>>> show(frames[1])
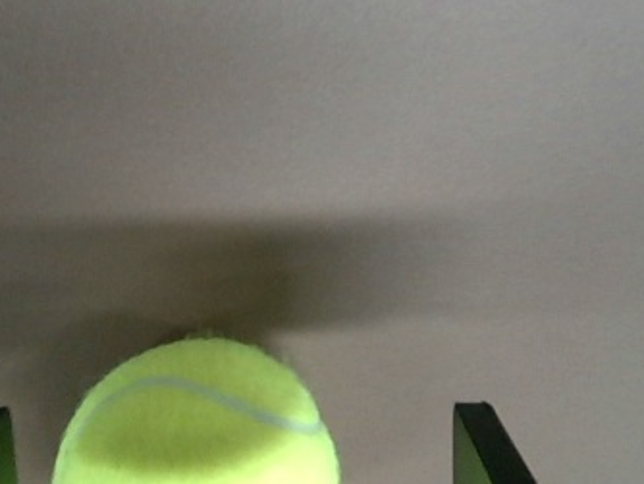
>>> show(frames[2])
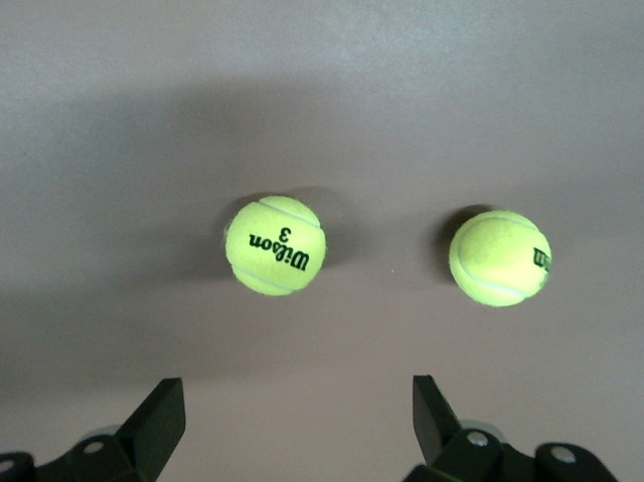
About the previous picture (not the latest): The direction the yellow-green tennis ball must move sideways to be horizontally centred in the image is right.
